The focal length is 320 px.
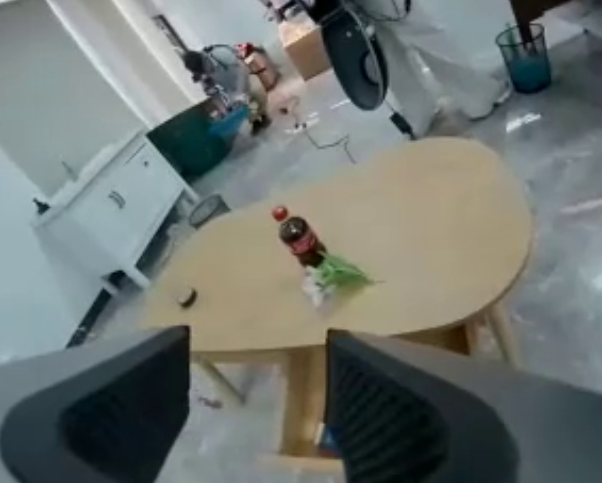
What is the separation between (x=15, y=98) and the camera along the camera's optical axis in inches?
72.31

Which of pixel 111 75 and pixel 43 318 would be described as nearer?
pixel 43 318

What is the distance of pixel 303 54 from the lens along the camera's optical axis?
3.097 m

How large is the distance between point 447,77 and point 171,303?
1434mm

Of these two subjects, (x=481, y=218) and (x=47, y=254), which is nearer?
(x=481, y=218)

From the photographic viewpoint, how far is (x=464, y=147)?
0.667 m

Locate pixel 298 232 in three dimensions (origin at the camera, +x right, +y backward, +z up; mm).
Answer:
(-4, -606, 15)

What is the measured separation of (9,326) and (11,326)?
1.4 cm

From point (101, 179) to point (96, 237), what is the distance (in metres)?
0.394

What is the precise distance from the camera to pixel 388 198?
0.704m

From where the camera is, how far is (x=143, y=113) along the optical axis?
10.020 ft

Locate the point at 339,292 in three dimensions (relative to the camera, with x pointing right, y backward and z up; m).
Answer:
(0.071, -0.612, -0.096)

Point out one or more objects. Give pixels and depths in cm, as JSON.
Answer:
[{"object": "table", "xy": [417, 215], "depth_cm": 62.7}]

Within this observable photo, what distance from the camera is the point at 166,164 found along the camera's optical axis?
7.986 ft

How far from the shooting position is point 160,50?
3.456 m

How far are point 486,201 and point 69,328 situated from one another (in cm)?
246.6

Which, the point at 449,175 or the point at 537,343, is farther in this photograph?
the point at 537,343

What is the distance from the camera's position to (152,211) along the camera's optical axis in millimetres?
2206
